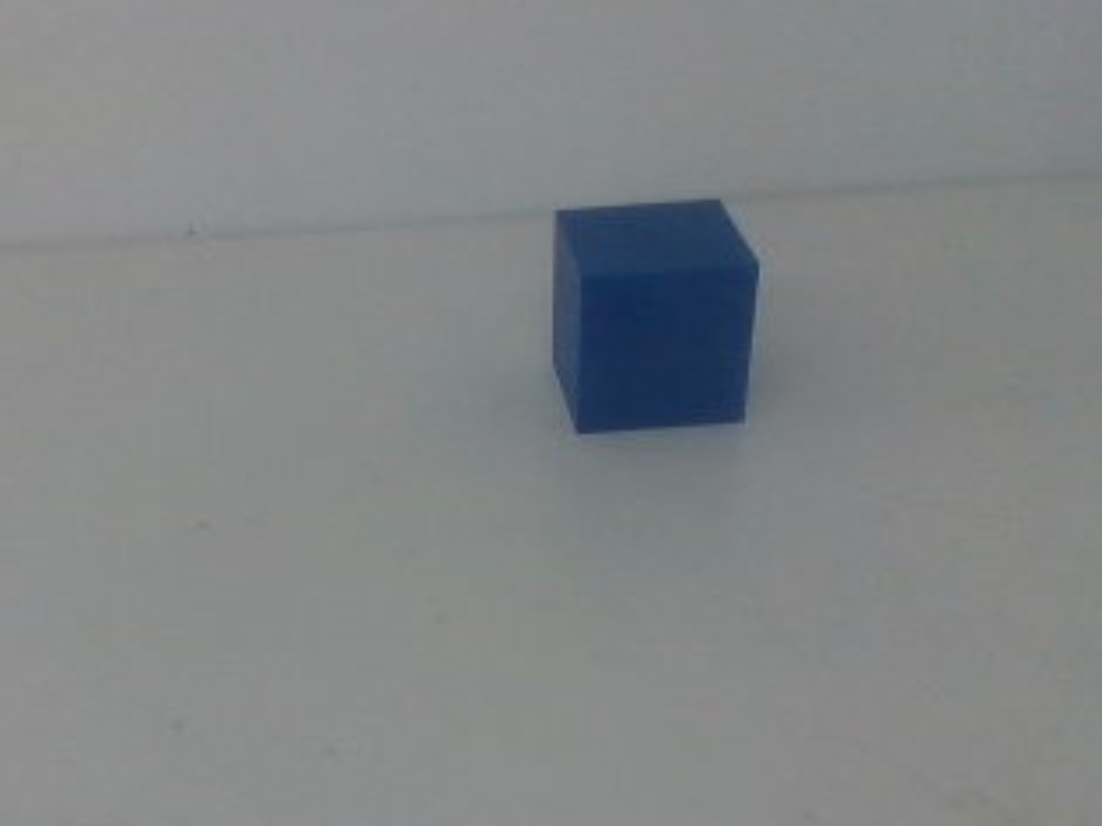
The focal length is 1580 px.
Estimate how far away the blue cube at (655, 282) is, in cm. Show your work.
Real span ≈ 6.6 cm
Edges: (655, 204), (655, 428)
Span in pixels = 428 − 204 = 224 px
Depth = focal length × real span ÷ span in pixels = 1580 × 6.6 ÷ 224 = 46.6 cm
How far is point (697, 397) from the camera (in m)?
0.46
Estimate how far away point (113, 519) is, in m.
0.45
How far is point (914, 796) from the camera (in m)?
0.34
